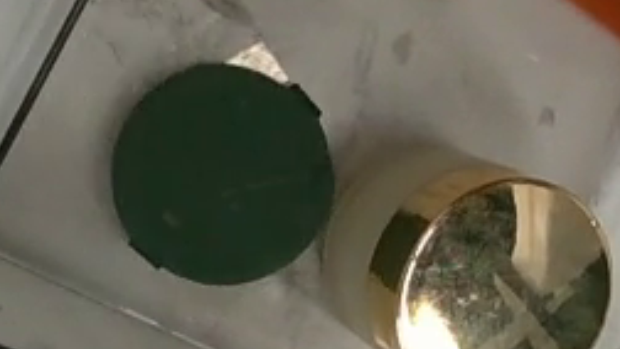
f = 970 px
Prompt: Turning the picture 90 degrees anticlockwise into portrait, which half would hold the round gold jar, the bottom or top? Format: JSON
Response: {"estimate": "top"}

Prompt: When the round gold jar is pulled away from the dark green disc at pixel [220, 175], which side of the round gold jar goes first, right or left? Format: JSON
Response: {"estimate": "right"}

